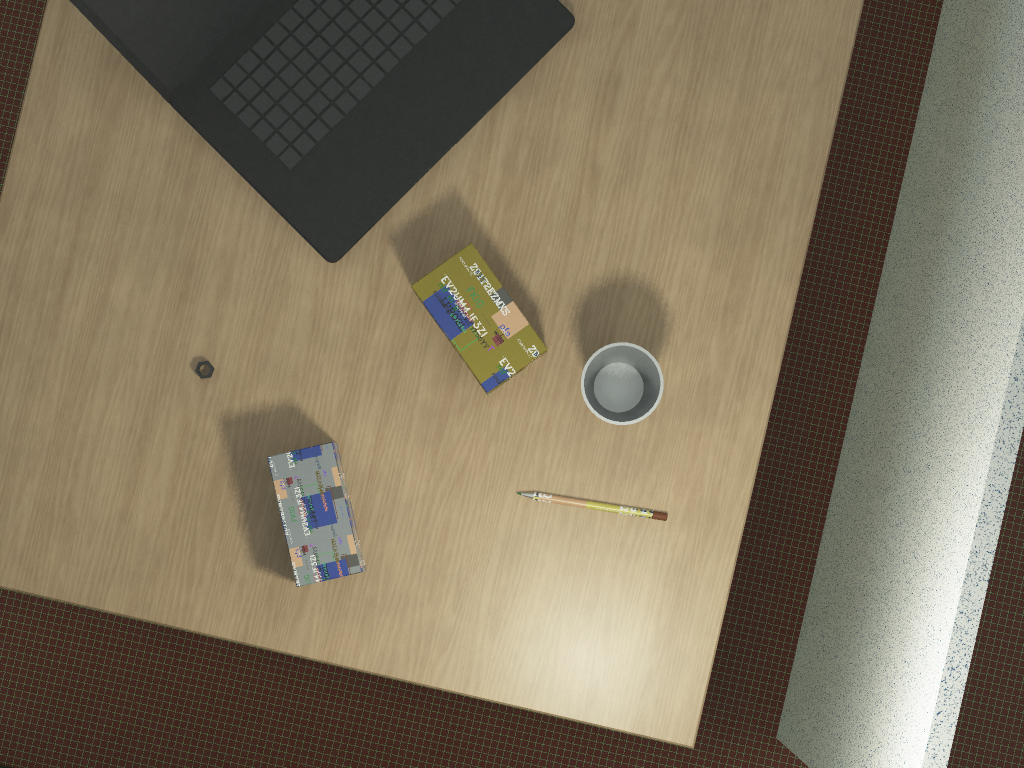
Question: Where along the depth axis is the cup at (622, 383), counting from the camera? Reply in plain English.
Answer: It's about 2.83 m away.

Question: What's the range from the camera to the pen at (596, 506)? Reply in plain English.
Answer: Maybe 2.82 m.

Question: What is the true 3D distance from the spot at (283, 44) to the box at (316, 514)? Reply in plain English.
Answer: Around 0.46 m, point to point.

Question: Could you check if the box at (316, 514) is closer to the camera than 1.2 m? Yes or no?
Answer: No

Question: Next, the distance between the spot at (115, 608) and the cup at (622, 383). Reply in plain English.
Answer: Close to 0.54 m.

Question: So how far away from us is the spot at (941, 633) in this picture? Reply in plain English.
Answer: The spot at (941, 633) sits about 2.41 m away.

